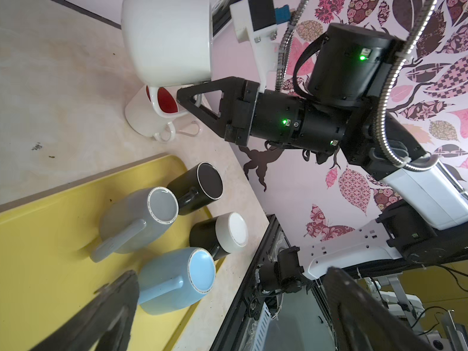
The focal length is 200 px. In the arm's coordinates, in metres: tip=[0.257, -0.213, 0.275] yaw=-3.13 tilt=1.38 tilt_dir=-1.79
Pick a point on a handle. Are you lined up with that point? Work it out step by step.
Handle: pixel (113, 243)
Spot straight below the gripper: (46, 341)
Gap right in the image ≈ 0.006 m
Gap up in the image ≈ 0.086 m
Image right, in the arm's axes = (cos(yaw), sin(yaw)) = (cos(-3.13), sin(-3.13)) = (-1.000, -0.012)
Image up, in the arm's axes = (-sin(yaw), cos(yaw)) = (0.012, -1.000)
Move = gap right × image right + gap up × image up = 0.006 × (-1.000, -0.012) + 0.086 × (0.012, -1.000) = (-0.005, -0.086) m
Target = tip + move = (0.257, -0.213) + (-0.005, -0.086) = (0.252, -0.299) m
Length of the move = √((-0.005)² + (-0.086)²) = 0.086 m
Lined up (within 0.02 m)? 0.086 ≥ 0.02, so no
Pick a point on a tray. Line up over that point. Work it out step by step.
Tray: pixel (22, 277)
Spot straight below the gripper: (46, 341)
Gap right in the image ≈ -0.050 m
Gap up in the image ≈ 0.046 m
Image right, in the arm's axes = (cos(yaw), sin(yaw)) = (cos(-3.13), sin(-3.13)) = (-1.000, -0.012)
Image up, in the arm's axes = (-sin(yaw), cos(yaw)) = (0.012, -1.000)
Move = gap right × image right + gap up × image up = -0.050 × (-1.000, -0.012) + 0.046 × (0.012, -1.000) = (0.051, -0.045) m
Target = tip + move = (0.257, -0.213) + (0.051, -0.045) = (0.308, -0.258) m
Length of the move = √(0.051² + (-0.045)²) = 0.068 m
Lined up before the move (within 0.02 m)? 0.068 ≥ 0.02, so no
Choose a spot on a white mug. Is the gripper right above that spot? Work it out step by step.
White mug: pixel (166, 27)
Spot straight below the gripper: (46, 341)
Gap right in the image ≈ -0.088 m (measured in the arm's xy plane; from this camera angle, the point appears right of the landing spot)
Gap up in the image ≈ 0.198 m
Image right, in the arm's axes = (cos(yaw), sin(yaw)) = (cos(-3.13), sin(-3.13)) = (-1.000, -0.012)
Image up, in the arm's axes = (-sin(yaw), cos(yaw)) = (0.012, -1.000)
Move = gap right × image right + gap up × image up = -0.088 × (-1.000, -0.012) + 0.198 × (0.012, -1.000) = (0.090, -0.197) m
Target = tip + move = (0.257, -0.213) + (0.090, -0.197) = (0.347, -0.410) m
Length of the move = √(0.090² + (-0.197)²) = 0.217 m
Lined up (within 0.02 m)? 0.217 ≥ 0.02, so no
